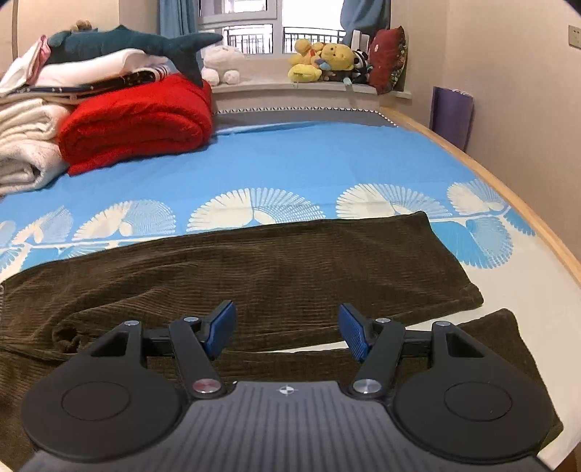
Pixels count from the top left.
Am I right that the bed at pixel 326,159 is closer to the camera than the point at 270,61, or not? (yes/no)
Answer:
yes
For this image, determine the depth of the point at 246,194. [centimeters]
Answer:
The depth is 62.1 centimeters.
Report the depth value at the point at 325,148. [centimeters]
Answer:
84.8 centimeters from the camera.
In this image, is the point at 480,235 over 25 centimeters away from the camera? (yes/no)
Answer:
yes
